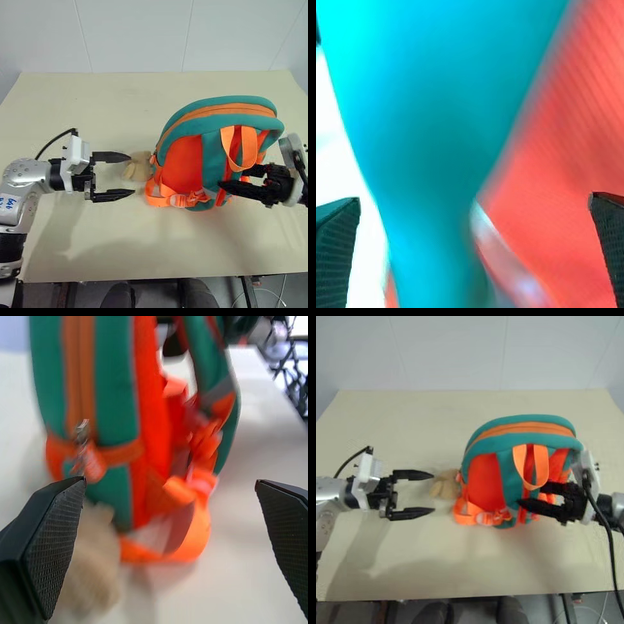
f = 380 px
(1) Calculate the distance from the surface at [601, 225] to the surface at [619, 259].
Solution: It's about 0.5 inches.
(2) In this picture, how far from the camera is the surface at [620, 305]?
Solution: I'd estimate 3.6 inches.
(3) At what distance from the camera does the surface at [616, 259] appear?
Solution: Roughly 3.7 inches.
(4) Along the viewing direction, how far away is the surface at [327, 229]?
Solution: I'd say 3.0 inches.
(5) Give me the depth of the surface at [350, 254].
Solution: About 3.8 inches.
